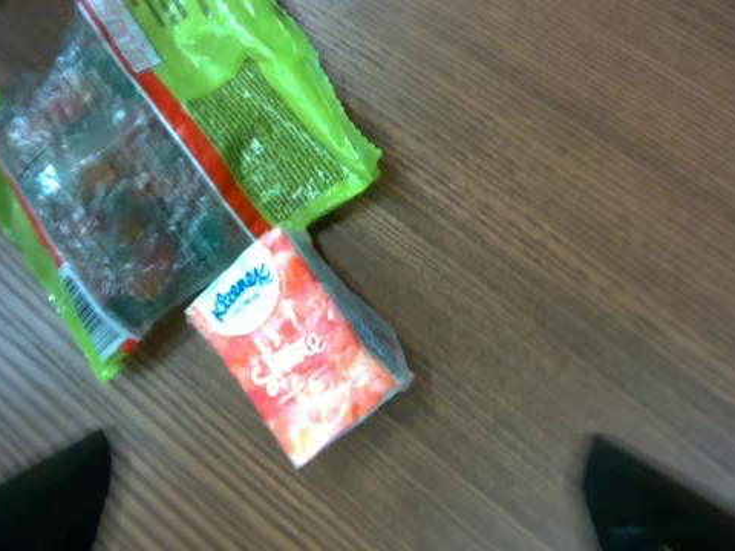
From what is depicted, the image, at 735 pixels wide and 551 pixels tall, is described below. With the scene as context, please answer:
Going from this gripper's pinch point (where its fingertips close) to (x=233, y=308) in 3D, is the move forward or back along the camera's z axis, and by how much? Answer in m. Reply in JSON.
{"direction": "forward", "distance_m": 0.086}

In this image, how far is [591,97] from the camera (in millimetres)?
188

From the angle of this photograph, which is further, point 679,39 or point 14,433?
point 14,433

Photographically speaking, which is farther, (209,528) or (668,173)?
(209,528)

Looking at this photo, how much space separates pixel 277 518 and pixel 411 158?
158 mm

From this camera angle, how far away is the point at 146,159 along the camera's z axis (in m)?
0.18

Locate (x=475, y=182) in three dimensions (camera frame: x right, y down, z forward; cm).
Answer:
(4.2, -3.6, 19.4)

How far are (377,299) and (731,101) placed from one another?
0.15m

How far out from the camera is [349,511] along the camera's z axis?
20.2 cm

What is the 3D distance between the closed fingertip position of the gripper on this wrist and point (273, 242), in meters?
0.10

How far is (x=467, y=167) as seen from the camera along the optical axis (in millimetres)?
195

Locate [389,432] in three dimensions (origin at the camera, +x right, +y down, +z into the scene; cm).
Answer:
(0.9, 6.3, 19.9)

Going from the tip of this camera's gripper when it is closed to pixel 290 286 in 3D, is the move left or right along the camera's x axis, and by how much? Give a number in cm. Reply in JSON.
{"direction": "left", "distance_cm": 2.3}

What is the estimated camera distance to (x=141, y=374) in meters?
0.22

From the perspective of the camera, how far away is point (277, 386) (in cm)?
17.8

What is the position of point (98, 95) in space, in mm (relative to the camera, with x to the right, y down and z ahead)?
(-103, -69, 184)

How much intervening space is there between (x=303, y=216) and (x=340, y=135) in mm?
34

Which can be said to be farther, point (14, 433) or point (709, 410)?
point (14, 433)

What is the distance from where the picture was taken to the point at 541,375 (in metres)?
0.19

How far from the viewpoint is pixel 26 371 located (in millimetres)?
226

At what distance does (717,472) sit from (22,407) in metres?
0.29

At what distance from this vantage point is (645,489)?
0.07 meters

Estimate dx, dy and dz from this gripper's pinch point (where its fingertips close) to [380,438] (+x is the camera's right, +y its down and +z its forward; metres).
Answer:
(0.009, 0.031, 0.105)

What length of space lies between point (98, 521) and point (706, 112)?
0.722 feet

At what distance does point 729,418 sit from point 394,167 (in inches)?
5.99
